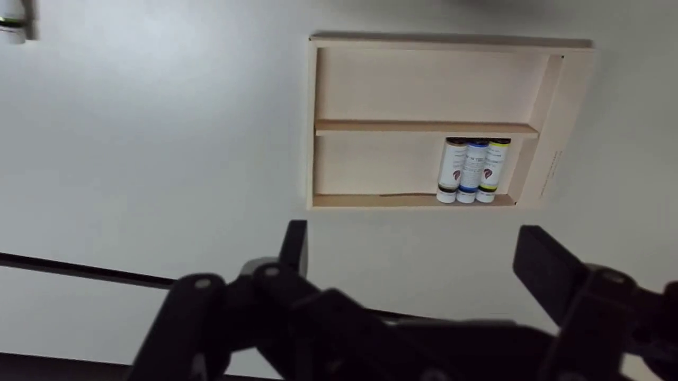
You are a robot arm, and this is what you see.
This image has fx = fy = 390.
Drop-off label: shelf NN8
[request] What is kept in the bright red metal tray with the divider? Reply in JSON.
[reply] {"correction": "The divided tray is pale and looks like wood, not bright red metal", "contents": "three white tubes or bottles with coloured bands"}
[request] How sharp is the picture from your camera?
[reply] The picture is somewhat soft, and your gripper in the foreground looks dark and blurry.
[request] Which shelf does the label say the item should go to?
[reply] The label says it should go to shelf NN8.
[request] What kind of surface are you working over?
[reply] A plain, pale grey-white surface
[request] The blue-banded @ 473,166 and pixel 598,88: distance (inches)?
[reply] 6.3 inches.
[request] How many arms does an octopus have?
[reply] Eight arms
